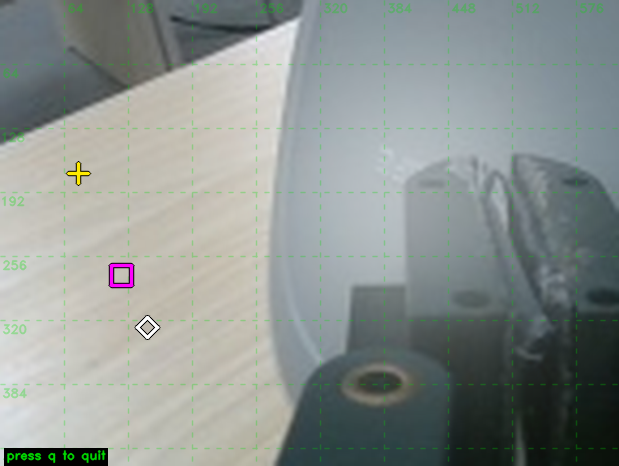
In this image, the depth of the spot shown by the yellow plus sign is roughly 50.9 cm.
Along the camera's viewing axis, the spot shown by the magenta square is 41.3 cm out.
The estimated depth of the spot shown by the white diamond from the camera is 37.6 cm.
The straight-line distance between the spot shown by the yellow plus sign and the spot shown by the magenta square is 11.6 cm.
